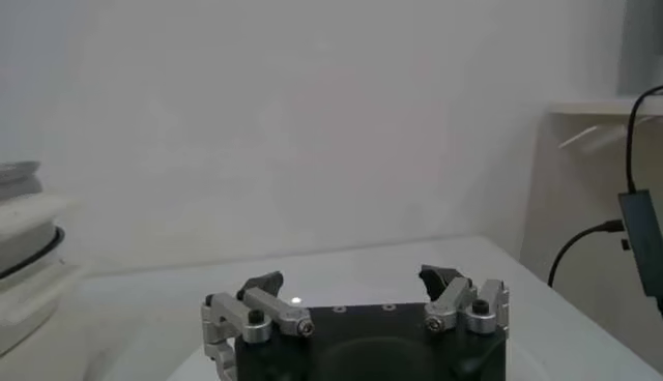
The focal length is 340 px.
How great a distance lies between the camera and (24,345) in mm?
266

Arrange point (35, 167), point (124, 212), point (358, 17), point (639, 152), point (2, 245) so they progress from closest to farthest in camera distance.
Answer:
point (2, 245), point (35, 167), point (639, 152), point (358, 17), point (124, 212)

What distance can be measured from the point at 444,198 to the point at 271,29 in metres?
0.39

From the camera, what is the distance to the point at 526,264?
2.070 feet

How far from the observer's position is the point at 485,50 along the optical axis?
53.0 cm

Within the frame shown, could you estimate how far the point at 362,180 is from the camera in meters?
0.58

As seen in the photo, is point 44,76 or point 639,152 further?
point 44,76

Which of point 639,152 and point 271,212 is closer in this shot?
point 639,152

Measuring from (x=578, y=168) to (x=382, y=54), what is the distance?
1.154 ft

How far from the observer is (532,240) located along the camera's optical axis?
24.17 inches

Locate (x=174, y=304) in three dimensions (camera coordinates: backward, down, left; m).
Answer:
(-0.480, 0.153, 0.226)

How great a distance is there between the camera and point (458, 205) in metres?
0.60

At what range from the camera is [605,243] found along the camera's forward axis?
51.8cm

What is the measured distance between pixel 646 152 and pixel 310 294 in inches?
18.12

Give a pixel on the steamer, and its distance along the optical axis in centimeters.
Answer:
(26, 259), 28.3 centimeters

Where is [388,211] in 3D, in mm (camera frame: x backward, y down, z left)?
(-596, 26, -95)

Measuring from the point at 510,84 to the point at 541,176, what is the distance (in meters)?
0.17

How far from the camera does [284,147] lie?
0.56 meters
